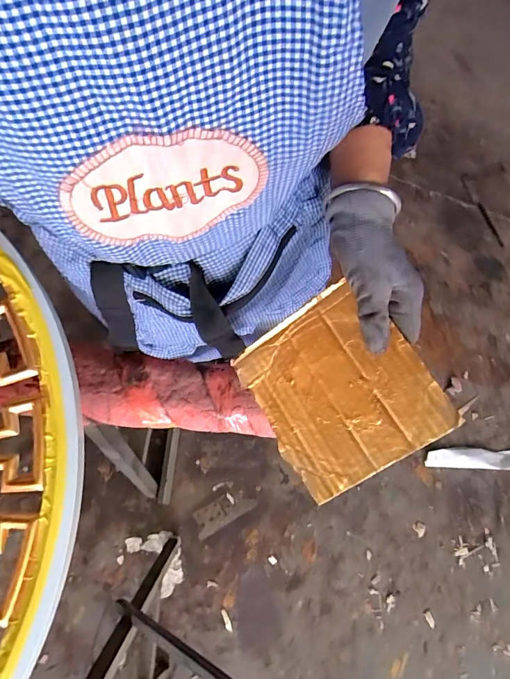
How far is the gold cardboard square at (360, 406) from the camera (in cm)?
37.1
